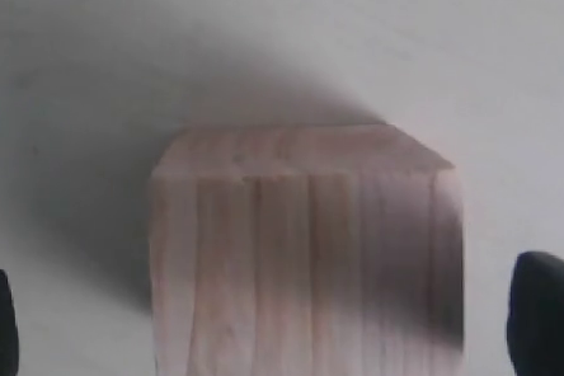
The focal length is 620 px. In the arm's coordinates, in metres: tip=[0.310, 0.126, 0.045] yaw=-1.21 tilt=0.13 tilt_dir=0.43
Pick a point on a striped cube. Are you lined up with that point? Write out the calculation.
Striped cube: at (304, 272)
Where the gripper would land: (259, 301)
Offset right in the picture ≈ 0.009 m
Offset up in the picture ≈ 0.006 m
Picture right, in the arm's axes = (cos(yaw), sin(yaw)) = (cos(-1.21), sin(-1.21)) = (0.353, -0.936)
Picture up, in the arm's axes = (-sin(yaw), cos(yaw)) = (0.936, 0.353)
Move = offset right × picture right + offset up × picture up = 0.009 × (0.353, -0.936) + 0.006 × (0.936, 0.353) = (0.009, -0.006) m
New position = tip + move = (0.310, 0.126) + (0.009, -0.006) = (0.319, 0.120) m
Length of the move = √(0.009² + (-0.006)²) = 0.011 m
Lined up (within 0.02 m)? 0.011 < 0.02, so yes
